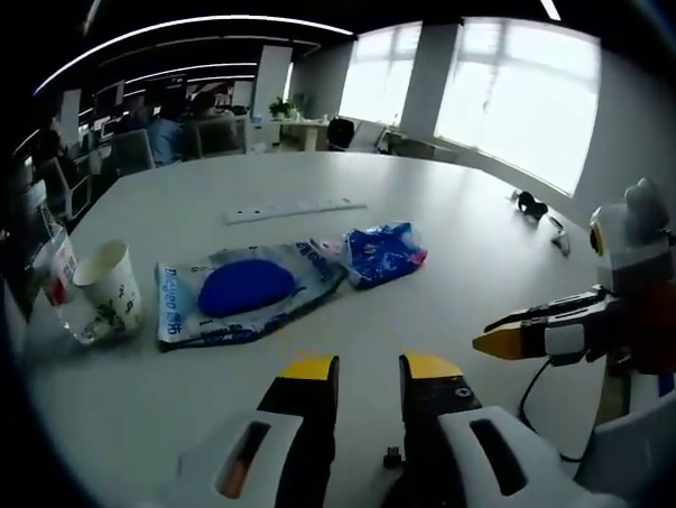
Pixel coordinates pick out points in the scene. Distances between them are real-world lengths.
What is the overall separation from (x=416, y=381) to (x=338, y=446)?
108 mm

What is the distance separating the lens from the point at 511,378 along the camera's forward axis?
0.586 feet

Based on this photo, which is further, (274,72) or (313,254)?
(274,72)

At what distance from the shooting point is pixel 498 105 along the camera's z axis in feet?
5.481

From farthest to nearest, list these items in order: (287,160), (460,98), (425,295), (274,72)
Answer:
(274,72), (460,98), (287,160), (425,295)

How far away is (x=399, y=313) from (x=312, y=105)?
5752mm

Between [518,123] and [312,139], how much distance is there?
3.036 metres

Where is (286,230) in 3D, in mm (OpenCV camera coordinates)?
(-84, -38, 379)

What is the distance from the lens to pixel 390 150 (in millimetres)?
2815

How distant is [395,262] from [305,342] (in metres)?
0.166

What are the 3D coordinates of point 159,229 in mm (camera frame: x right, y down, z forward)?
(-324, -45, 338)

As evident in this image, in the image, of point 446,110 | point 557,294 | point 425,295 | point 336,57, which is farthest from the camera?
point 336,57

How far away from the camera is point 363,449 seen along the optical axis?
131mm

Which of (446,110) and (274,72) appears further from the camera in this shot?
(274,72)

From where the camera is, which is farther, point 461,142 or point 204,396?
point 461,142

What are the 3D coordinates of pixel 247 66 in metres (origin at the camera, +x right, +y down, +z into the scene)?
(-2.332, -4.481, 4.085)

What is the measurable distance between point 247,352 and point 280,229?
0.749ft

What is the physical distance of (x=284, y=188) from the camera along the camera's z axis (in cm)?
54.1

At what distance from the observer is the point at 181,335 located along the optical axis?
0.591 feet

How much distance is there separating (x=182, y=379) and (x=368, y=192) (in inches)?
21.74

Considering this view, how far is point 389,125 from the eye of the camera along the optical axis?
3059 millimetres

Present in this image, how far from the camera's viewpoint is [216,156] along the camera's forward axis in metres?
1.576

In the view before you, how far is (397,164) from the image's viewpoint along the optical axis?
0.991 m
